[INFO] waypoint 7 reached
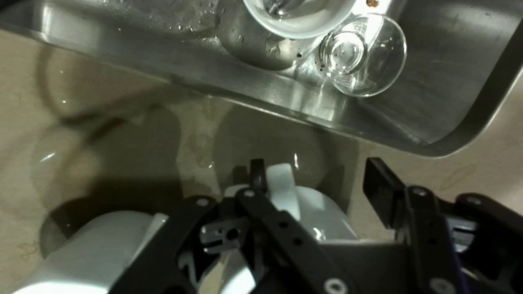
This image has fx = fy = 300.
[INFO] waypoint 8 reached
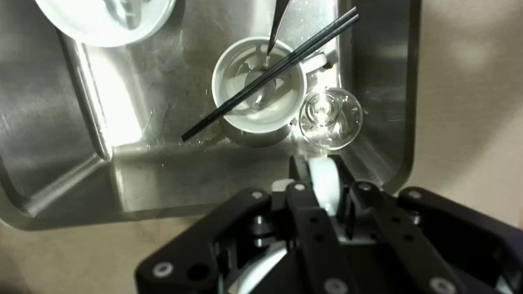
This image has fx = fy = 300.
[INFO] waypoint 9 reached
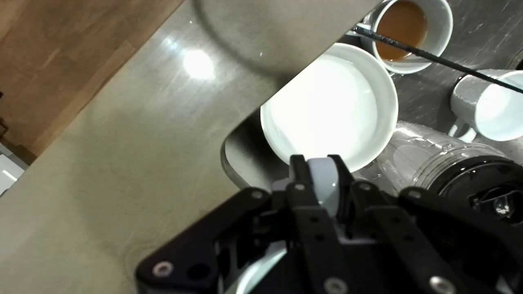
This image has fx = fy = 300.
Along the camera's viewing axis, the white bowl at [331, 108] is 379 millimetres out.
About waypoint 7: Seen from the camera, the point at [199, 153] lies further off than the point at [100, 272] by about 49 millimetres.
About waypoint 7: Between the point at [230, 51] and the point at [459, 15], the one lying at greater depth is the point at [230, 51].
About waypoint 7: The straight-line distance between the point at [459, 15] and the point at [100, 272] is 305 millimetres.
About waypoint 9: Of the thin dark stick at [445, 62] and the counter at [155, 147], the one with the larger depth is the thin dark stick.
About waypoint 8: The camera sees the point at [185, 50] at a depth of 422 millimetres.
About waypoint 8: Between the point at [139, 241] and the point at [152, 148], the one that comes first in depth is the point at [139, 241].
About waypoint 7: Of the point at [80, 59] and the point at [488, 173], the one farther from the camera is the point at [488, 173].
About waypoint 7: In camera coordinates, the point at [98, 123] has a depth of 182 millimetres.
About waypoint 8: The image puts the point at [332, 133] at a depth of 388 millimetres.
